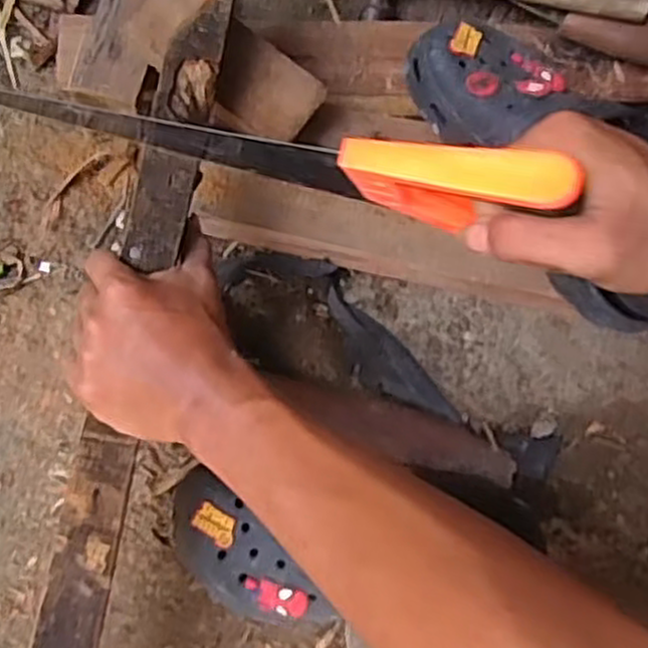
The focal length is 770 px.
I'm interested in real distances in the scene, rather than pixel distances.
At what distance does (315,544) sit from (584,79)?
45.6 centimetres

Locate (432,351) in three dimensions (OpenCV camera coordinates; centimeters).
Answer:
(8.0, 1.6, 65.1)

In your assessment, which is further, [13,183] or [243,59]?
[13,183]

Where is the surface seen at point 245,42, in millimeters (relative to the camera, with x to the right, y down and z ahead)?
(-54, -196, 513)

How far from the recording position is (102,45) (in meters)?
0.540

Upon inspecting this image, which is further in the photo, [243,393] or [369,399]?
[369,399]

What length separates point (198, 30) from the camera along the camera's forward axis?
45.8 cm

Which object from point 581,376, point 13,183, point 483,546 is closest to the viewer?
point 483,546

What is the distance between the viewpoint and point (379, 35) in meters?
0.612

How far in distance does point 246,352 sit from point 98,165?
0.197 meters

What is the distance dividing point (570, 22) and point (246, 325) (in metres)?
0.349

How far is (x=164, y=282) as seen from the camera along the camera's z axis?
17.56 inches

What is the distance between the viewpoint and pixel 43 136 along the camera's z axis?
0.608m

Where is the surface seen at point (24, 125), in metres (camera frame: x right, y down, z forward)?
(-0.252, -0.165, 0.603)

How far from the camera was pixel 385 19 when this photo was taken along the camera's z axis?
2.026 ft

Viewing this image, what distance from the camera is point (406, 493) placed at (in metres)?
0.348

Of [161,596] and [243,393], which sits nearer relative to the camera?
[243,393]

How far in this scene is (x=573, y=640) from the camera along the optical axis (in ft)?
0.946

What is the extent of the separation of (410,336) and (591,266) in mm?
311

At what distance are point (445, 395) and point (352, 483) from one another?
1.017ft

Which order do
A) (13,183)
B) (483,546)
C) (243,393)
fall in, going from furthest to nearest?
(13,183)
(243,393)
(483,546)

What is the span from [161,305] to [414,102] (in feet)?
0.937

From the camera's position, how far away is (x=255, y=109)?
0.524 metres
